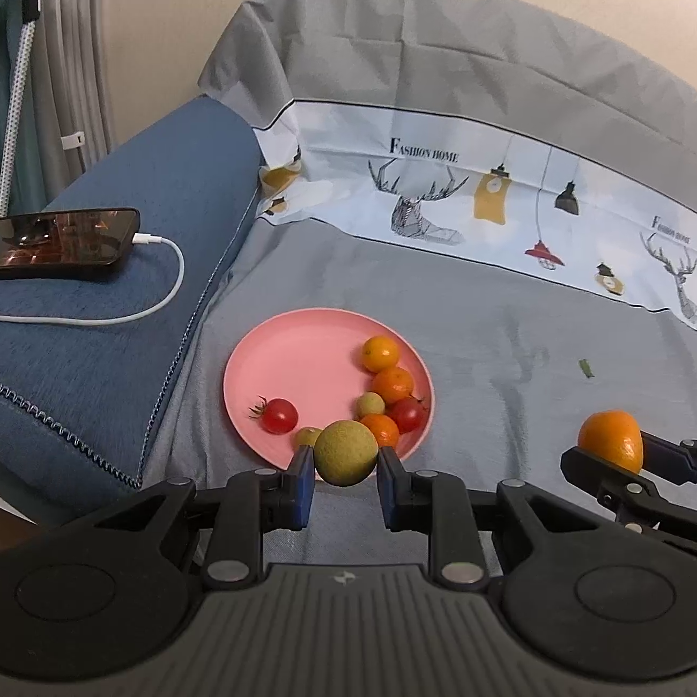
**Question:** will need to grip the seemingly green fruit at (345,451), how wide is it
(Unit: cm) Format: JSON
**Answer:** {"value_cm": 2.3}

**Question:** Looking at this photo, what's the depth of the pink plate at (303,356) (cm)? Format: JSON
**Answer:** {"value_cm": 40.5}

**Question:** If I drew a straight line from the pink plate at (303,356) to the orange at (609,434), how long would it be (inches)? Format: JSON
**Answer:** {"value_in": 11.9}

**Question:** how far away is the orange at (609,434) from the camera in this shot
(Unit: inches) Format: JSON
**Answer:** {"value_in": 6.2}

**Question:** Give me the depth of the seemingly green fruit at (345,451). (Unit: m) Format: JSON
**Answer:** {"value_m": 0.139}

